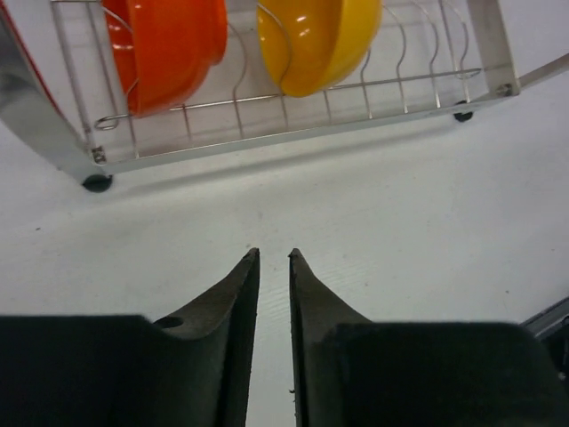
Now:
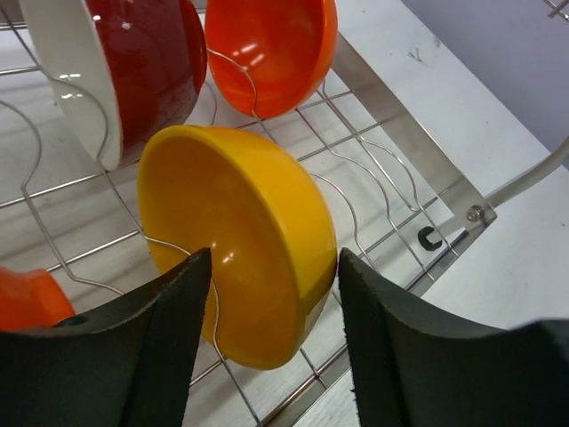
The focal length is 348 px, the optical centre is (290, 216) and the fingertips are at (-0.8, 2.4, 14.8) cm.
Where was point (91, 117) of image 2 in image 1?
out of view
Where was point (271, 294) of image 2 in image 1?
[318, 57]
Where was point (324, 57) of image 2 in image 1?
out of view
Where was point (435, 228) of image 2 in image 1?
[469, 101]
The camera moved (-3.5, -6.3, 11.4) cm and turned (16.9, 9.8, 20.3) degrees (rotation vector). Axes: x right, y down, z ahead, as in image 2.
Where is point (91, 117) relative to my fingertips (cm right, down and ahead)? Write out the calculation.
Match in image 1: out of view, so can't triangulate
Depth ≈ 20.2 cm
Right of the camera ≈ -11.7 cm
Down from the camera ≈ -5.8 cm
From the fingertips = (right, down, depth) − fingertips = (-11.7, -5.8, 20.2) − (-0.8, 2.4, 14.8) = (-10.9, -8.2, 5.4) cm
Between the fingers? no
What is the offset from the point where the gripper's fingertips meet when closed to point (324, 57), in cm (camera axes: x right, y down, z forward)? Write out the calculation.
Match in image 1: out of view, so can't triangulate
Depth ≈ 22.1 cm
Right of the camera = (x − centre x) × depth / focal length = (324 − 290) × 22.1 / 348 = 2.2 cm
Down from the camera = (y − centre y) × depth / focal length = (57 − 216) × 22.1 / 348 = -10.1 cm
From the fingertips = (right, down, depth) − fingertips = (2.2, -10.1, 22.1) − (-0.8, 2.4, 14.8) = (3.0, -12.5, 7.3) cm
Between the fingers? no
